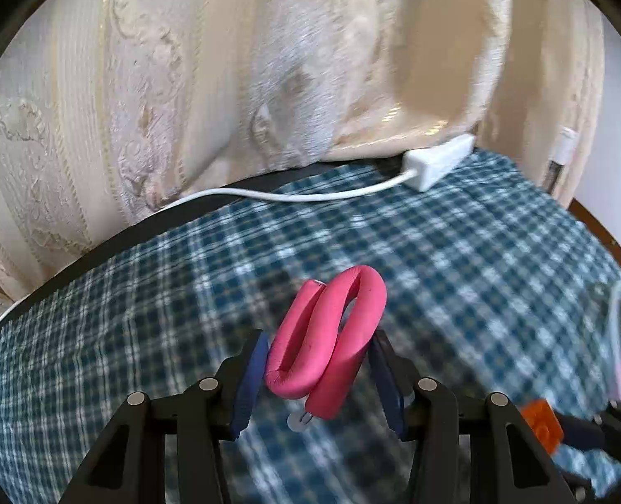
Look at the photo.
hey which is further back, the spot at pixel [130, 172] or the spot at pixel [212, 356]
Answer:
the spot at pixel [130, 172]
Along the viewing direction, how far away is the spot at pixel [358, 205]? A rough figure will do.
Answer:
26 cm
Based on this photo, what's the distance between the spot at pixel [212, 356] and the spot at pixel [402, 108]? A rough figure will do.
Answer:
34 cm
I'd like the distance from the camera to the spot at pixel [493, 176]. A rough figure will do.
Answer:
31 cm
